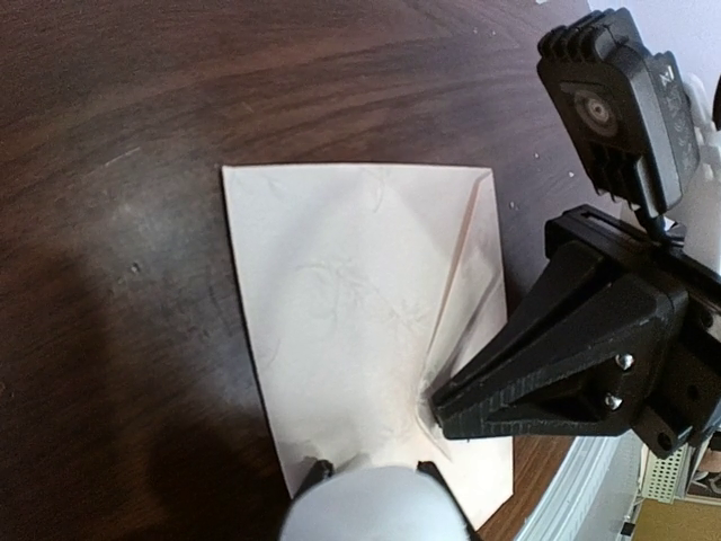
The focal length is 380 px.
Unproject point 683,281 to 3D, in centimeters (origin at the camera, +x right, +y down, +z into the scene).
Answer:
(10.6, 0.0, 9.8)

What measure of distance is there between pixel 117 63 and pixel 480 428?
144 millimetres

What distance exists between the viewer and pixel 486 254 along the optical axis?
14.9cm

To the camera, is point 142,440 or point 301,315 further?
point 301,315

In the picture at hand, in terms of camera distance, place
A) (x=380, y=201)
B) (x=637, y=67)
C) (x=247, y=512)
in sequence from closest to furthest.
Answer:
(x=637, y=67) < (x=247, y=512) < (x=380, y=201)

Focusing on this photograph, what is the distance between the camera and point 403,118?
0.12 m

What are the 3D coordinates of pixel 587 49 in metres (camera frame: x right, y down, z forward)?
(0.051, -0.055, 0.067)

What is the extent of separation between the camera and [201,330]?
0.08 m

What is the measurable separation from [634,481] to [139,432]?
79.4 cm

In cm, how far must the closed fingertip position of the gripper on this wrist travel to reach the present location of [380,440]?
1.8

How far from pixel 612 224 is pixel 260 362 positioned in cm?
14.1

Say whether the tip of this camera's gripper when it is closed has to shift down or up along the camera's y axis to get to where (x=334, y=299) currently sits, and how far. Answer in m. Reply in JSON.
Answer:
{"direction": "up", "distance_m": 0.048}

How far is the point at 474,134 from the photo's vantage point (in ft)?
0.48

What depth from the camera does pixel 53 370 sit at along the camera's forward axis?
55 mm

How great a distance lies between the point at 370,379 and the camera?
10.8cm

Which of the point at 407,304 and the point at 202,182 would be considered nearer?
the point at 202,182

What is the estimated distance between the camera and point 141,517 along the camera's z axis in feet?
0.21

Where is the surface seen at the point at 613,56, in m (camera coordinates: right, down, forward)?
(0.055, -0.051, 0.063)

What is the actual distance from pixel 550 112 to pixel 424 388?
0.20m

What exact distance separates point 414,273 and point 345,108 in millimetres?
55

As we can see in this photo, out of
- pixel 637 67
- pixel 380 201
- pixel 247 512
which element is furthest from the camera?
pixel 380 201

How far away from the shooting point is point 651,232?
109mm

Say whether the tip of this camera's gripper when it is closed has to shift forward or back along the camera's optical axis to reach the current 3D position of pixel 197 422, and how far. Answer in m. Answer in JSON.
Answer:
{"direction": "back", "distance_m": 0.018}

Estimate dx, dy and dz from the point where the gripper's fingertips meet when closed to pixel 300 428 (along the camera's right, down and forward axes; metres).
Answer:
(-0.019, -0.015, -0.001)

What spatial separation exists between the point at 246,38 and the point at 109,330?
7.8 cm

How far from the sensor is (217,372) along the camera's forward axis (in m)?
0.08
